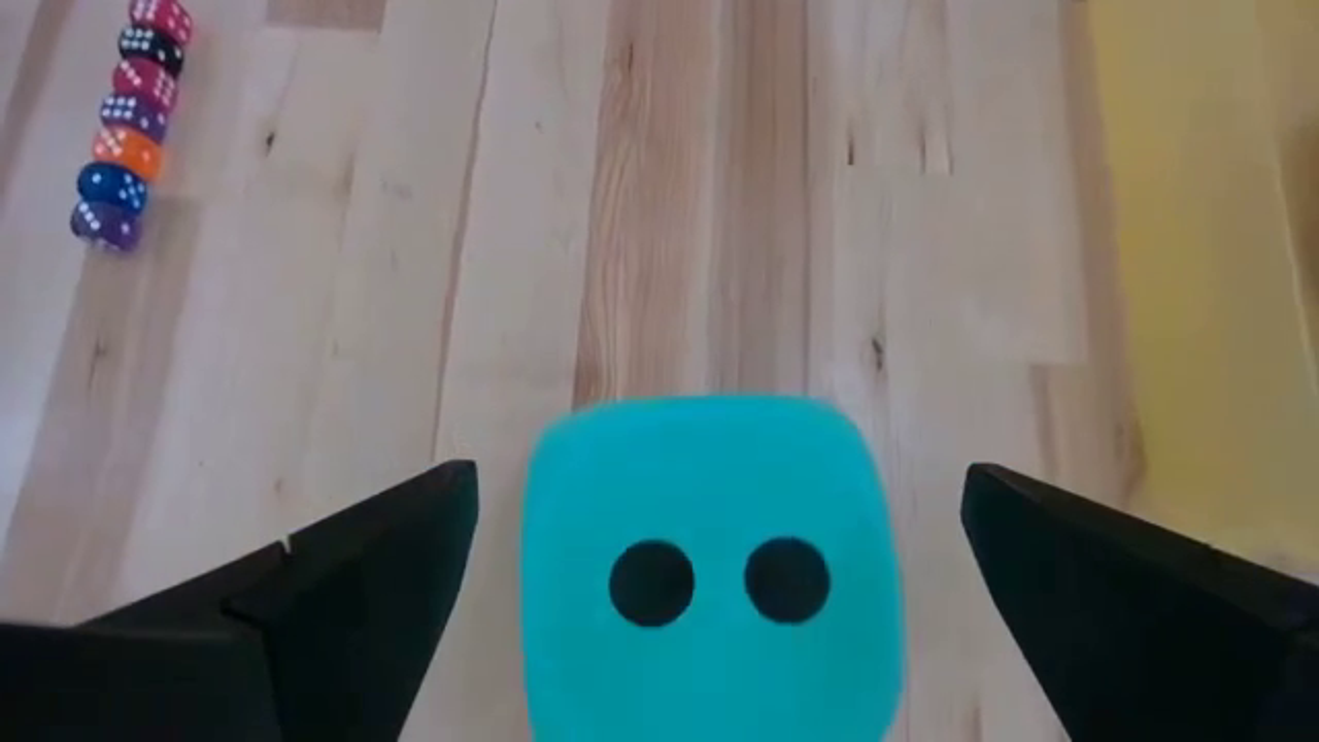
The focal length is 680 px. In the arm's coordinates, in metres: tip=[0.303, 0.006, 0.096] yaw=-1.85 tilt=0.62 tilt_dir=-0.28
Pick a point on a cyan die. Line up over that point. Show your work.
Cyan die: pixel (712, 567)
Spot straight below the gripper: (713, 501)
Gap right in the picture ~ 0.000 m
Gap up in the picture ~ -0.014 m
Picture right, in the arm's axes = (cos(yaw), sin(yaw)) = (cos(-1.85), sin(-1.85)) = (-0.276, -0.961)
Picture up, in the arm's axes = (-sin(yaw), cos(yaw)) = (0.961, -0.276)
Move = gap right * picture right + gap up * picture up = 0.000 * (-0.276, -0.961) + (-0.014) * (0.961, -0.276) = (-0.013, 0.004) m
Goal = tip + move = (0.303, 0.006) + (-0.013, 0.004) = (0.290, 0.010) m
Distance to move = sqrt((-0.013)**2 + 0.004**2) = 0.014 m
Lined up already (within 0.02 m)? 0.014 < 0.02, so yes
